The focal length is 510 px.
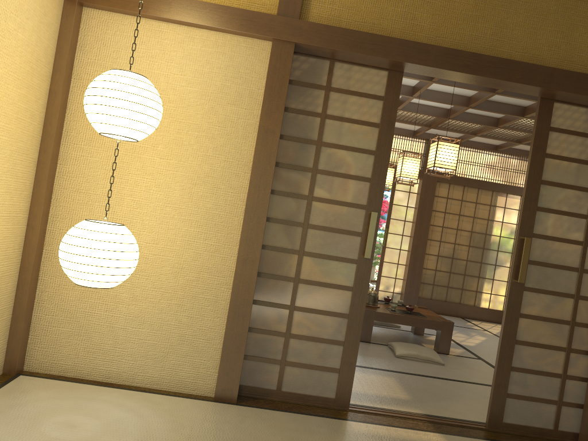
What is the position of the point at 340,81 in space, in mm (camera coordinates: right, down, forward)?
(305, -906, 3314)

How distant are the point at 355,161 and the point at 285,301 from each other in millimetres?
1017

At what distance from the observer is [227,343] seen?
10.2 feet

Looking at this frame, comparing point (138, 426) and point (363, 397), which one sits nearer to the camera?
point (138, 426)

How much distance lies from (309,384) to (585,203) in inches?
86.8

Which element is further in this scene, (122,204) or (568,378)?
(568,378)

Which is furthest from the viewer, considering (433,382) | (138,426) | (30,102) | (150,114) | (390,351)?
(390,351)

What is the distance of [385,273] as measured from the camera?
874 centimetres

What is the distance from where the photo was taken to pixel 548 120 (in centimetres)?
339

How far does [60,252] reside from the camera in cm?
233

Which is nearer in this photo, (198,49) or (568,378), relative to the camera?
(198,49)

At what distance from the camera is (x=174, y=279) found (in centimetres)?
313

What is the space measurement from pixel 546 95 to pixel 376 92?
1101 mm

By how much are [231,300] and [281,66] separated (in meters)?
1.45

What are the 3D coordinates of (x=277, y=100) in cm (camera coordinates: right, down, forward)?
(-10, -73, 311)

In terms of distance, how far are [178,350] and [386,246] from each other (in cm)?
607

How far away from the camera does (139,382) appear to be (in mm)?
3117

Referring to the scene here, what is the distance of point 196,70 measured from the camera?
313cm

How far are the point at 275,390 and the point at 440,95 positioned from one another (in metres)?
4.45

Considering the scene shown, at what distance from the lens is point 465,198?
343 inches

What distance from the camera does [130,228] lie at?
311 cm

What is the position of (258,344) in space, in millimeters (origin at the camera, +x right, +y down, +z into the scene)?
(-232, 804, 3291)

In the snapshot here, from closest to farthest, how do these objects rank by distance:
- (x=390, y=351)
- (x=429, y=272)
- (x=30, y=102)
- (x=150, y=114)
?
(x=150, y=114) < (x=30, y=102) < (x=390, y=351) < (x=429, y=272)
